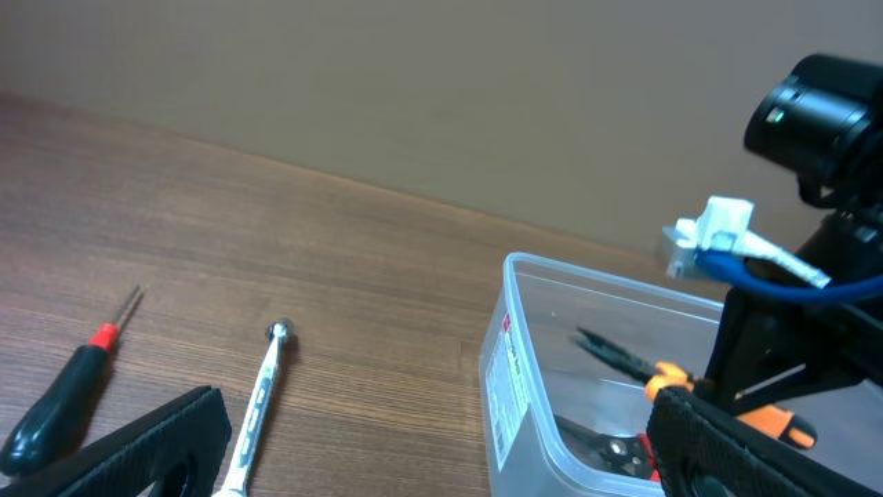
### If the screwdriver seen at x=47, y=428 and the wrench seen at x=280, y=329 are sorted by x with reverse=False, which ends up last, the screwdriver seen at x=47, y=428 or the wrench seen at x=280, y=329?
the wrench

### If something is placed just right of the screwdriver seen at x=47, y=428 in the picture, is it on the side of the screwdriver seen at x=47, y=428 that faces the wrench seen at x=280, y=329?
yes

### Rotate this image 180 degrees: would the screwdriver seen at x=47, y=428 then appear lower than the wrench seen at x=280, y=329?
no

